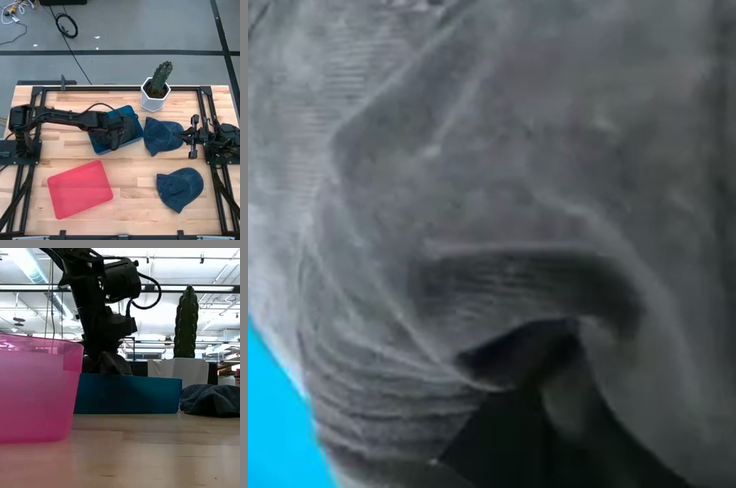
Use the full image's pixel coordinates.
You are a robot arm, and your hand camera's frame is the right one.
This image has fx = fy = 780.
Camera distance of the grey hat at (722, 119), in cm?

Close to 7 cm.

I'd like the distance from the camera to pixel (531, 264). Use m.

I'd estimate 0.08 m.

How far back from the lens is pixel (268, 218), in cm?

It's 10 cm away.

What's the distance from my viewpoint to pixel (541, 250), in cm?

The depth is 8 cm.

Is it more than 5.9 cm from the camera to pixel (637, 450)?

yes

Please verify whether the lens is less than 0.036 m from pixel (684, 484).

no

